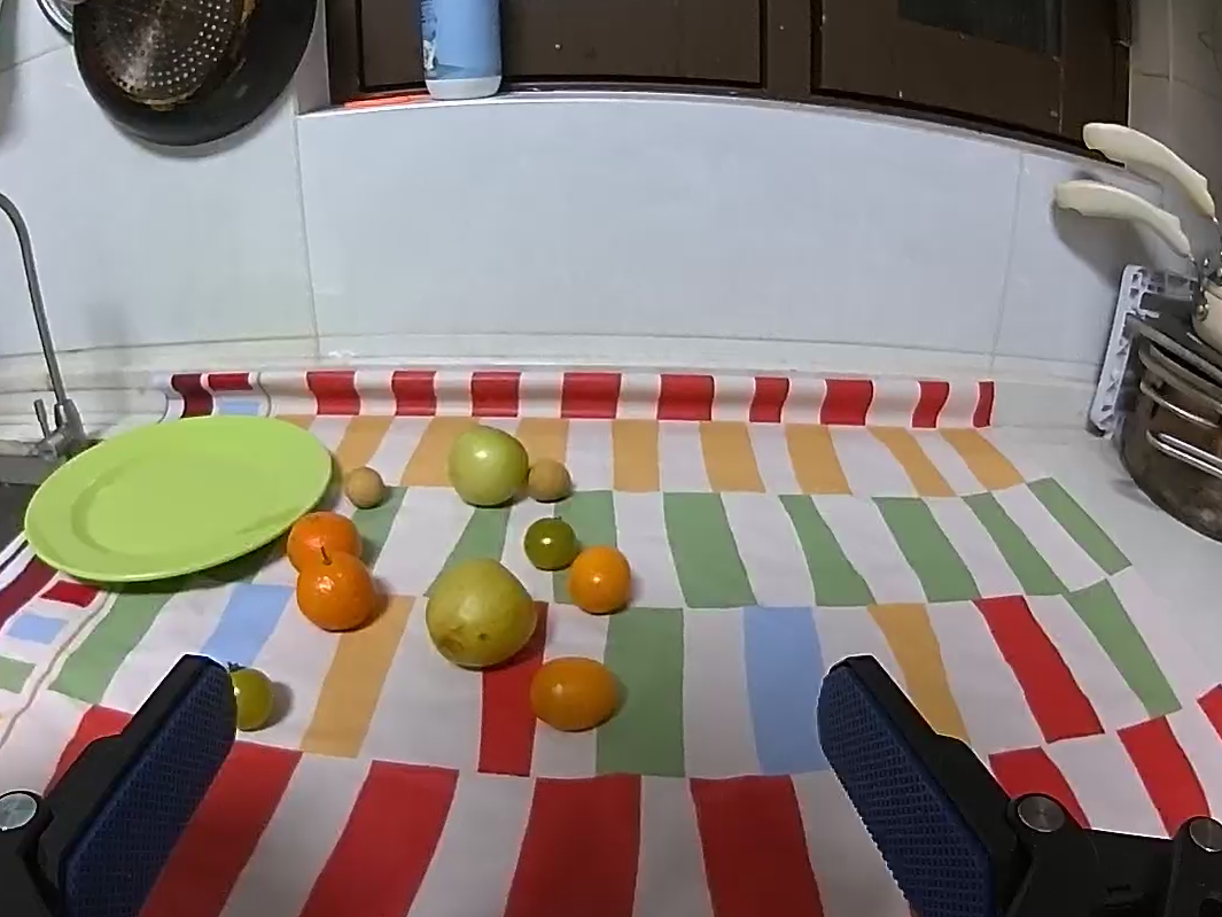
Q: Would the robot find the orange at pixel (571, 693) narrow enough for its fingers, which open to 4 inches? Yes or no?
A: Yes
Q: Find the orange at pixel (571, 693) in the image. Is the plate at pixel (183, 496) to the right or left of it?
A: left
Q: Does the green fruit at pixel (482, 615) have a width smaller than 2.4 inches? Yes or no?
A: Yes
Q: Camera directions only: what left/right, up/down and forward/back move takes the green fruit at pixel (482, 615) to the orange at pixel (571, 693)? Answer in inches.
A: right 1.5, down 1.1, back 0.9
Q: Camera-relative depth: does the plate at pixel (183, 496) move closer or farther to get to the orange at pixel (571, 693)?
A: closer
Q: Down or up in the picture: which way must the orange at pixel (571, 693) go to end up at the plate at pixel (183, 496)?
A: up
